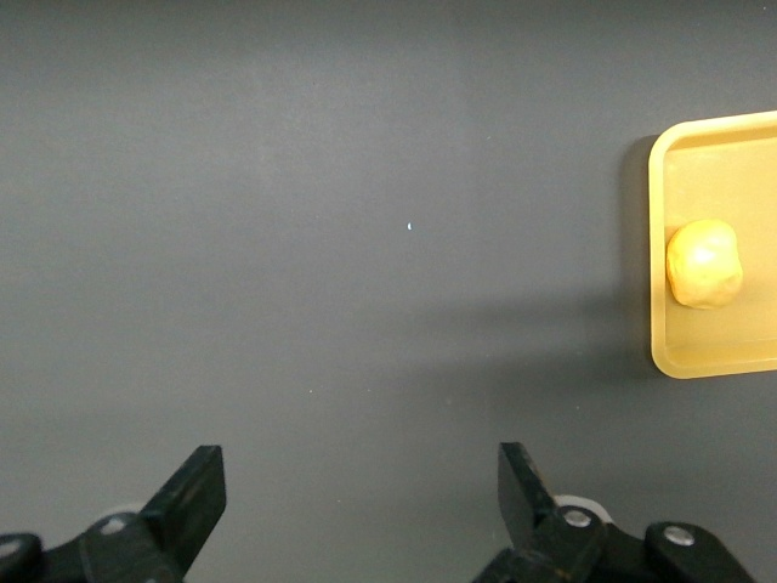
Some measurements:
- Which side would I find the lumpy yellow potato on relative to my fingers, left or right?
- Right.
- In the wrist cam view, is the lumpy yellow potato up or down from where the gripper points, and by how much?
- 0.078 meters up.
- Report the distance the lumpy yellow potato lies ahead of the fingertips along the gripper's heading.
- 0.297 meters.
